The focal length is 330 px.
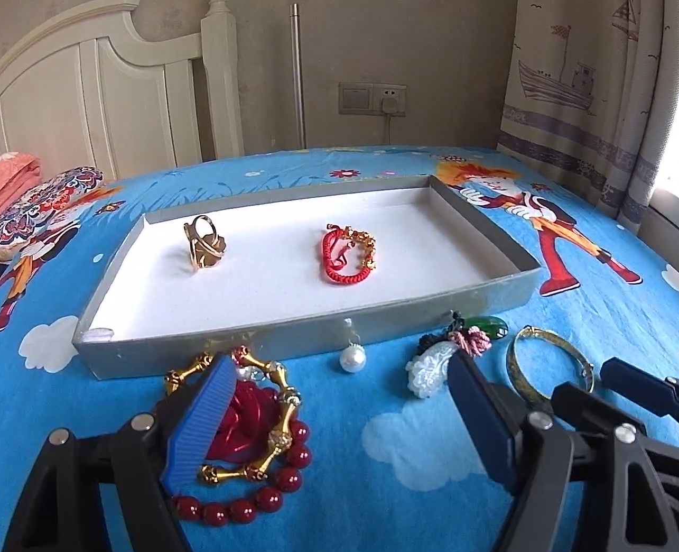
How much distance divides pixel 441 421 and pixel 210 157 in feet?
2.911

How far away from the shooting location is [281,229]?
0.285 meters

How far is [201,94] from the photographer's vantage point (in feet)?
2.354

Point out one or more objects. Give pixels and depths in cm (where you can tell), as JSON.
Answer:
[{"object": "red cord bracelet", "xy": [346, 254]}, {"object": "gold ring", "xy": [204, 244]}, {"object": "gold bamboo-link bracelet", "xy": [272, 429]}, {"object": "green stone", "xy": [489, 328], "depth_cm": 18.2}, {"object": "grey tray", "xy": [449, 302], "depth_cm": 17.7}, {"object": "white carved pendant", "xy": [428, 370], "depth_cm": 15.1}]

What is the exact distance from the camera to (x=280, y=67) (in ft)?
2.342

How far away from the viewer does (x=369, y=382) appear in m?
0.164

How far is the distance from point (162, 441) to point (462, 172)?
46.6 cm

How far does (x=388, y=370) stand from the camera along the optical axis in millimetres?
169

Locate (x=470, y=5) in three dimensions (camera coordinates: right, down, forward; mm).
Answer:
(344, -715, 585)

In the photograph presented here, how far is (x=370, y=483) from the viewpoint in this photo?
0.119m

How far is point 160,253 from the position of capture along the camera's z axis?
10.20 inches

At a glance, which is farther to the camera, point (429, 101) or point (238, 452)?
point (429, 101)

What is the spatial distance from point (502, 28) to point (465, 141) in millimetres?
368

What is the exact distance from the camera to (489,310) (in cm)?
19.6

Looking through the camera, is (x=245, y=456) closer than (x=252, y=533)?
No

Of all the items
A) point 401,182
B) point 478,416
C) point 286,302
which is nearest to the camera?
point 478,416

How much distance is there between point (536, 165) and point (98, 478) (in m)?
0.692

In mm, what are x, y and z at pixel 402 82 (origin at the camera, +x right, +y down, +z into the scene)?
(165, -505, 735)
